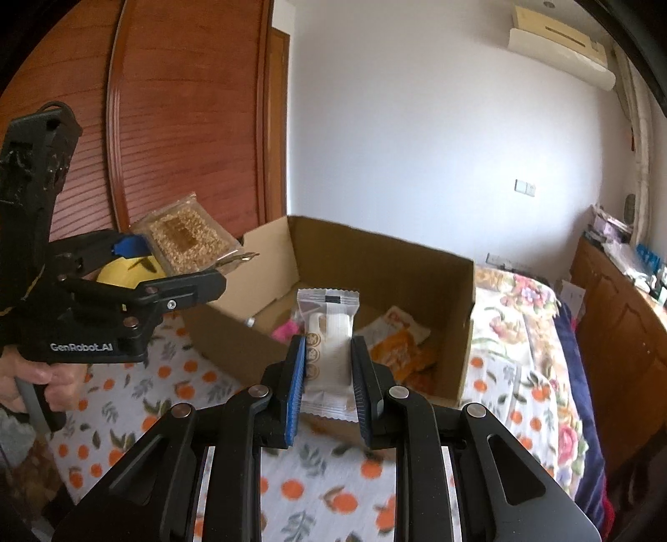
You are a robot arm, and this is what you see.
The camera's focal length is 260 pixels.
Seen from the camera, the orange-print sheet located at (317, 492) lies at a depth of 17.0 cm.
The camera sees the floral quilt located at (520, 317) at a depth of 78.3 cm.
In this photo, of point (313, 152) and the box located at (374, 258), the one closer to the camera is the box located at (374, 258).
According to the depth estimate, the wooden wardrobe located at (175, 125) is 65.8 cm from the camera.
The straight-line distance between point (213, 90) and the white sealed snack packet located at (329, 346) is 106.4 cm.
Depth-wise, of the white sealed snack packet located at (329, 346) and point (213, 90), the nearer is the white sealed snack packet located at (329, 346).
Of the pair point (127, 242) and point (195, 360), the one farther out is point (195, 360).
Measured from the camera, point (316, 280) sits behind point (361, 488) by 27.7 cm.
